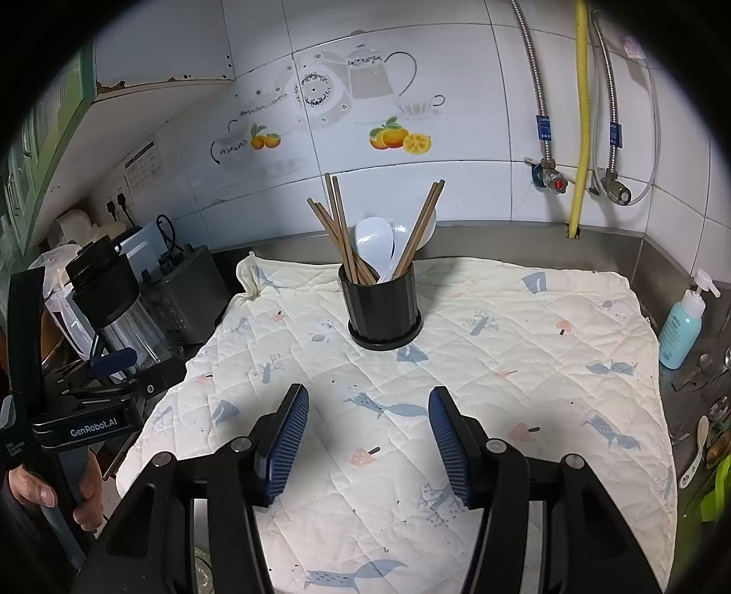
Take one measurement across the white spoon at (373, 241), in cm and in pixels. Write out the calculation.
Physical size ≈ 8.4 cm
Opposite edges: (372, 216), (375, 270)
Size in the image = √((375 - 372)² + (270 - 216)²) = 54 px
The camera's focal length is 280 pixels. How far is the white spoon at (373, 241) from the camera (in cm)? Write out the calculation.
Distance = focal length × physical size / size in the image = 280 × 8.4 / 54 = 43.6 cm
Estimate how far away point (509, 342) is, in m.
0.363
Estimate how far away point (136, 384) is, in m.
0.127
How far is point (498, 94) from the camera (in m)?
0.298
